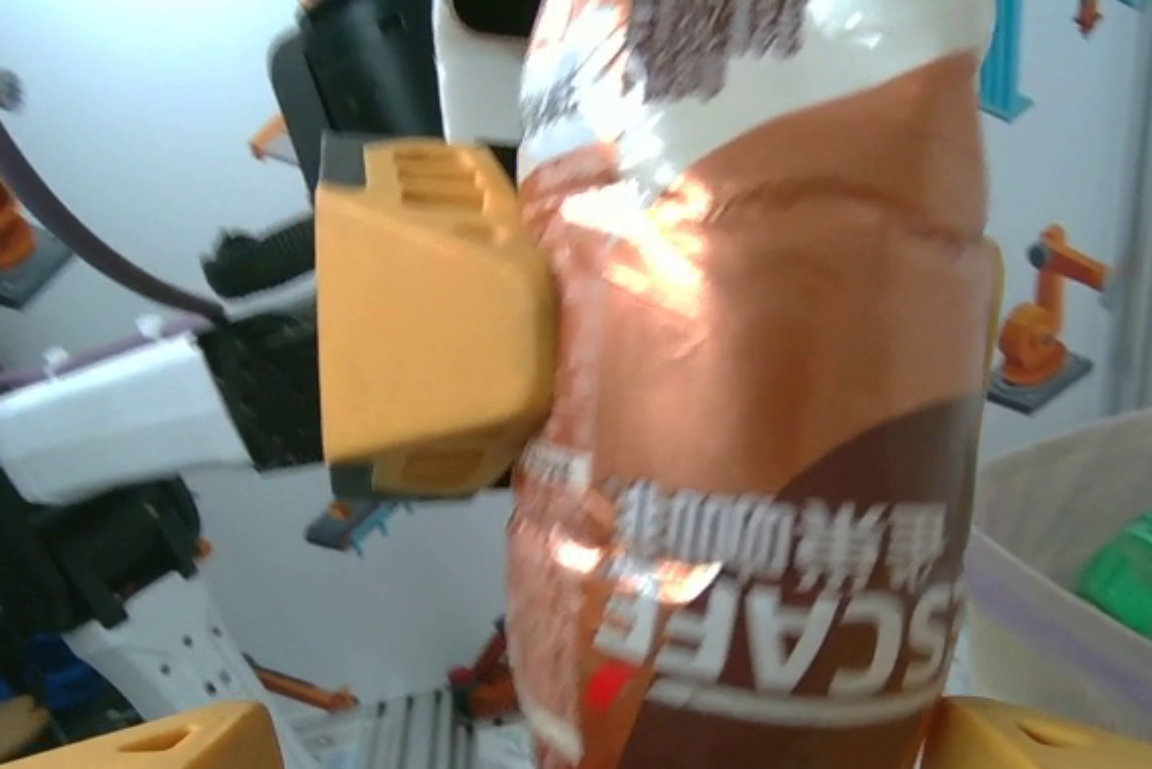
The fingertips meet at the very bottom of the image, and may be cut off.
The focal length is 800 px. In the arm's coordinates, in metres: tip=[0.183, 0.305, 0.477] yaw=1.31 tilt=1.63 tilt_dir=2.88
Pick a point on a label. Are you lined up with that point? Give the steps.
Label: pixel (757, 473)
Going straight down, the gripper lands at: (602, 740)
Error right in the picture ≈ 0.020 m
Error up in the picture ≈ -0.009 m (as if seen from straight overhead; perspective puts the point's pixel above the landing spot)
Picture right, in the arm's axes = (cos(yaw), sin(yaw)) = (cos(1.31), sin(1.31)) = (0.258, 0.966)
Picture up, in the arm's axes = (-sin(yaw), cos(yaw)) = (-0.966, 0.258)
Move = error right × picture right + error up × picture up = 0.020 × (0.258, 0.966) + (-0.009) × (-0.966, 0.258) = (0.014, 0.017) m
Goal = tip + move = (0.183, 0.305) + (0.014, 0.017) = (0.197, 0.322) m
Length of the move = √(0.014² + 0.017²) = 0.022 m
Lined up (within 0.02 m)? 0.022 ≥ 0.02, so no
